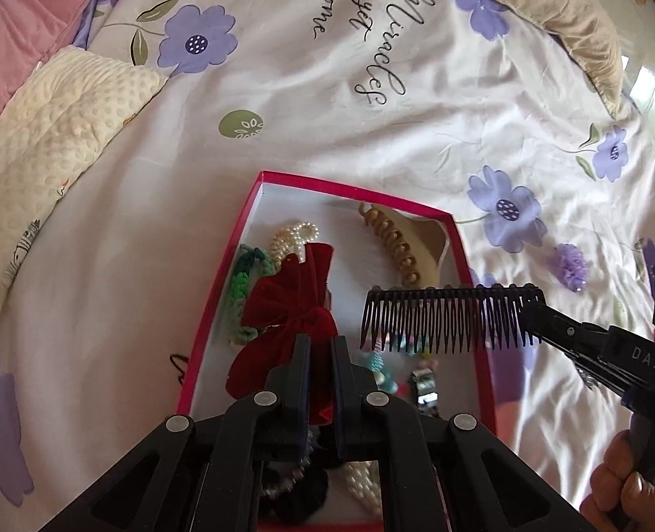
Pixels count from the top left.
What distance separates the red-rimmed box at pixel <249, 225> from the camera, in centimetres? Tell me briefly. -> 25.1 centimeters or so.
Tell me: the red velvet bow at pixel <286, 300> or the tan spiral hair clip at pixel <397, 249>, which is nearer the camera? Answer in a sentence. -> I'd say the red velvet bow.
What's the z-distance of point <325, 413> from the camera, in centimetres? Answer in a sentence. -> It's 11.2 centimeters away.
quick check: point <113, 177> or the black hair comb at pixel <448, 317> closer to cam? Answer in a sentence. -> It looks like the black hair comb at pixel <448, 317> is nearer.
Given point <270, 394> and point <530, 169>, return the one closer to the camera. Tell me briefly. -> Closer: point <270, 394>
Where along the depth axis is point <112, 144>, counting from the camera, in centimetres? Tell me briefly. -> 27.3 centimeters from the camera.
